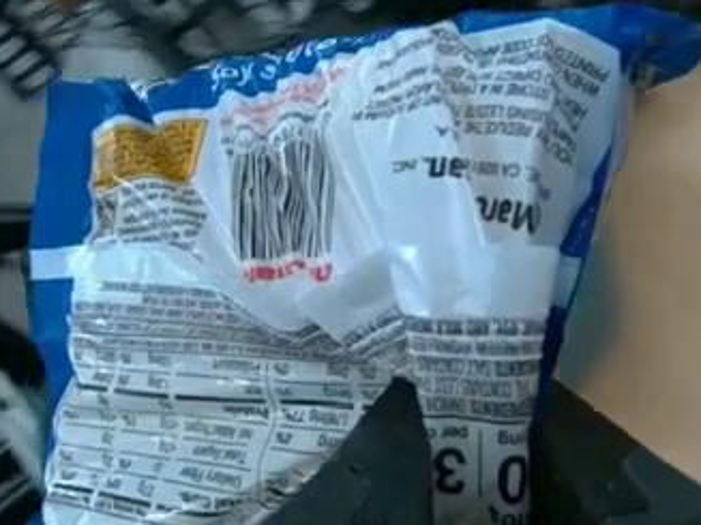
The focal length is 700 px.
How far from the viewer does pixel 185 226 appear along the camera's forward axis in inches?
4.88

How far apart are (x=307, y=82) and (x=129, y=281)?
0.048 m

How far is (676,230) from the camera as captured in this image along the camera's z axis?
0.356 meters

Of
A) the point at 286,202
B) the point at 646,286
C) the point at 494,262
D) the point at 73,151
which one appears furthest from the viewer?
the point at 646,286

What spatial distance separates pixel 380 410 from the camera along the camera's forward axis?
0.085 m

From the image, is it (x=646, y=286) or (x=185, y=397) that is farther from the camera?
(x=646, y=286)

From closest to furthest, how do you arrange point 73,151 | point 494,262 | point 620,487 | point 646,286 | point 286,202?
point 620,487
point 494,262
point 286,202
point 73,151
point 646,286

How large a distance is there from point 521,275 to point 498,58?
3.2 centimetres

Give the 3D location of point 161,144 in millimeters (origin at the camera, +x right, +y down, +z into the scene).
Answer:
(-35, -22, 131)

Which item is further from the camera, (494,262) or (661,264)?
(661,264)

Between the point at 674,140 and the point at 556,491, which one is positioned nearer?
the point at 556,491

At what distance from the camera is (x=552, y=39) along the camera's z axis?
9.4 cm

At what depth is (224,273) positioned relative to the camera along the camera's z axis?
11.8 cm

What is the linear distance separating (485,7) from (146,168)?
0.298 meters

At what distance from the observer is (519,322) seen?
86 millimetres

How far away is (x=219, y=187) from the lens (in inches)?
4.80

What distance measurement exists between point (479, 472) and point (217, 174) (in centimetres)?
6.9

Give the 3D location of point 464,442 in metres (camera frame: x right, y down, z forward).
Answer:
(0.014, 0.022, 0.085)

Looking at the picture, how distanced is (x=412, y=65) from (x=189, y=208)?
0.155 feet

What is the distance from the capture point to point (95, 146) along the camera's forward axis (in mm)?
137

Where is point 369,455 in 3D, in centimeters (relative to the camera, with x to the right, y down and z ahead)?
(0.2, 2.0, 7.3)

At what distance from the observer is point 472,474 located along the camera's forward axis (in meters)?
0.084

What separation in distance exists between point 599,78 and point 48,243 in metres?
0.106
